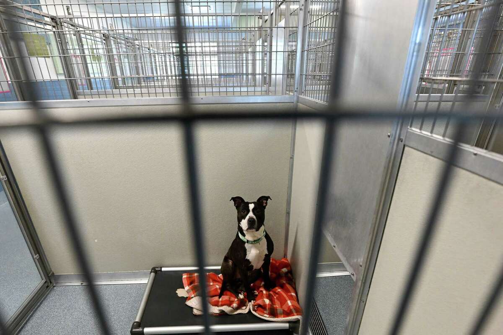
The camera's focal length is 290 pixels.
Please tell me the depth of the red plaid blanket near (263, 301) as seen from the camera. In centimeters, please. 174.7 centimeters
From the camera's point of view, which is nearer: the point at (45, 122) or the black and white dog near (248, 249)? the point at (45, 122)
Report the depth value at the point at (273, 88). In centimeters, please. 190.0 centimeters
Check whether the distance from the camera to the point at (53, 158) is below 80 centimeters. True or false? true
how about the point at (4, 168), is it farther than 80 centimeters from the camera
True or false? true
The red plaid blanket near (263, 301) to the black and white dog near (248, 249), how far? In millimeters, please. 326 millimeters
